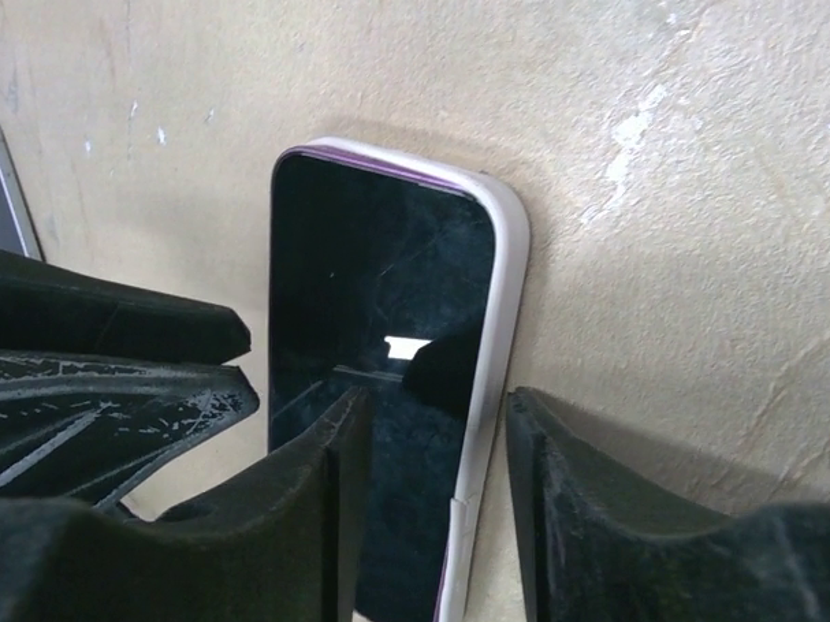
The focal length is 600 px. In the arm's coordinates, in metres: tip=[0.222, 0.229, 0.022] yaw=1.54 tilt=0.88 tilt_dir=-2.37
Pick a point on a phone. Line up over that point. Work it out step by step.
Phone: at (397, 226)
Going straight down, the gripper lands at: (443, 396)
Error right in the image ≈ -0.011 m
Error up in the image ≈ 0.043 m
Image right, in the arm's axes = (cos(yaw), sin(yaw)) = (cos(1.54), sin(1.54)) = (0.031, 1.000)
Image up, in the arm's axes = (-sin(yaw), cos(yaw)) = (-1.000, 0.031)
Move = error right × image right + error up × image up = -0.011 × (0.031, 1.000) + 0.043 × (-1.000, 0.031) = (-0.043, -0.010) m
New position = tip + move = (0.222, 0.229) + (-0.043, -0.010) = (0.179, 0.219) m
Distance to move = √((-0.043)² + (-0.010)²) = 0.044 m
Lined up already (within 0.02 m)? 0.044 ≥ 0.02, so no
